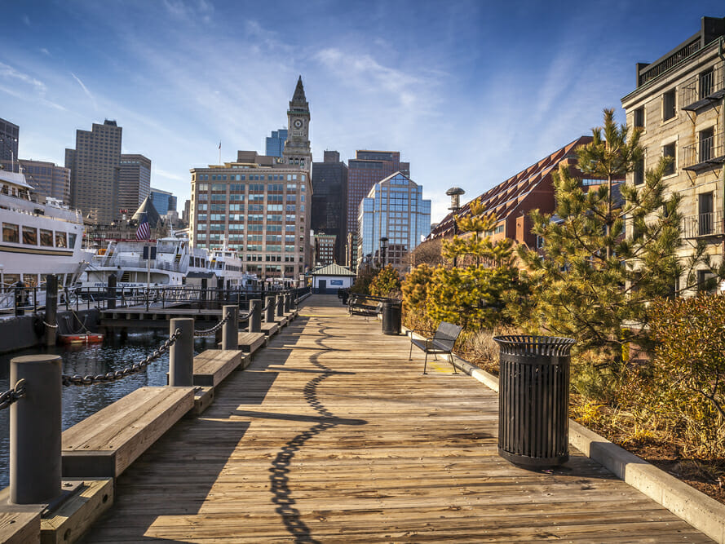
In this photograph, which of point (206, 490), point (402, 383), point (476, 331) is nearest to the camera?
point (206, 490)

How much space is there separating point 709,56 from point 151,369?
32937mm

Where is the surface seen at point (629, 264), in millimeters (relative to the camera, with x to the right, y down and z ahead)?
(4723, -128, 8338)

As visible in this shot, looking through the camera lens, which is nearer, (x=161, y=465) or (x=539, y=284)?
(x=161, y=465)

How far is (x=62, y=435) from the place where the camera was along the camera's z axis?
3.77 meters

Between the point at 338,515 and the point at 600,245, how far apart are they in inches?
268

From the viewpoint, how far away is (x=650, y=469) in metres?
4.15

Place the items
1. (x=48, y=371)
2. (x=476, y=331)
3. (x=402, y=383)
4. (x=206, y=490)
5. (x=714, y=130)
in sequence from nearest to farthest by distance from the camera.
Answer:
(x=48, y=371) → (x=206, y=490) → (x=402, y=383) → (x=476, y=331) → (x=714, y=130)

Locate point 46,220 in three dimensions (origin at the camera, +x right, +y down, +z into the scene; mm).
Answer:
(-22122, -3584, 32261)

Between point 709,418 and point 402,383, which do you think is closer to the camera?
point 709,418

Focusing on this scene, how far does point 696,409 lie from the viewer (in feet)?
15.5

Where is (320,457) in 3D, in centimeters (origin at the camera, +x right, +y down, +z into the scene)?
(-43, 190, 478)

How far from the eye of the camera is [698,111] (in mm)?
26700

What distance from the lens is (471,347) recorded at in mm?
12796

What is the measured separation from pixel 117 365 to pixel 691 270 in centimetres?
1979

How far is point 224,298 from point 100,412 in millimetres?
30131

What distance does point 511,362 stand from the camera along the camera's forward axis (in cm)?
456

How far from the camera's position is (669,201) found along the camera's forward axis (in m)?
7.73

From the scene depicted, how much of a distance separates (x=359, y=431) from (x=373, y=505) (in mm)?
1916

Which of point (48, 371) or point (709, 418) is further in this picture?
point (709, 418)

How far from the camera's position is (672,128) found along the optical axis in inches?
1132

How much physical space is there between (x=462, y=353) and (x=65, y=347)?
19.4m

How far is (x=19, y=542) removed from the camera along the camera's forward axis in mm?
2507
